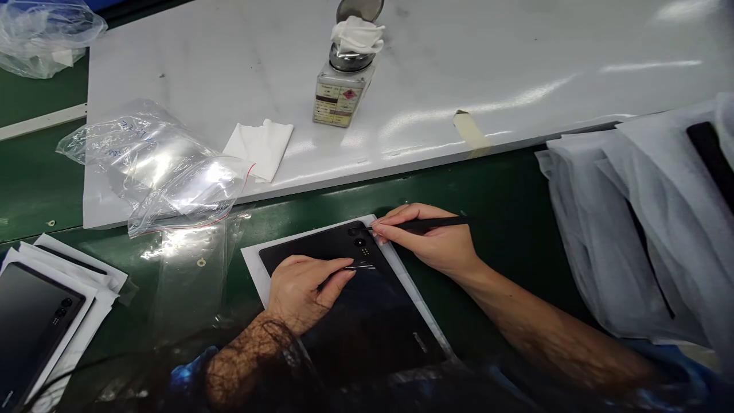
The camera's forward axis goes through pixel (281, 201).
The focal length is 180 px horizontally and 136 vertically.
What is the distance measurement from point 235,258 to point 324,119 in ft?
0.939

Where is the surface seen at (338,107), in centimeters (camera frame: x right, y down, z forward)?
(6.6, -14.6, 21.2)

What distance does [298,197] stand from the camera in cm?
27.9

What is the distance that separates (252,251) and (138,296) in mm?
211

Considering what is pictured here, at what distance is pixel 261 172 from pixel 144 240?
0.796 ft

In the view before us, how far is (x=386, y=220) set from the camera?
20.9cm

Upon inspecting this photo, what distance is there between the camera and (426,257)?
0.613 feet

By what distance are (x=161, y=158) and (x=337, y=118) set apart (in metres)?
0.248

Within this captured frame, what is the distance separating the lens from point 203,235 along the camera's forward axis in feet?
0.926

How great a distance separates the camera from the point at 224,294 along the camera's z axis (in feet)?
0.870

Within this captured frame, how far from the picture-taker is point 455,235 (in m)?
0.182

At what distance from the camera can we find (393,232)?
201mm

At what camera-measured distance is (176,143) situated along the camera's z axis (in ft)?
0.840

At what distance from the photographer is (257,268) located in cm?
25.9

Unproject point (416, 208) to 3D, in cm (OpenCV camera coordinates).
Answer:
(14.6, 0.9, 19.6)

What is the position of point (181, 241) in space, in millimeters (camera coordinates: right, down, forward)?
(-158, 81, 285)
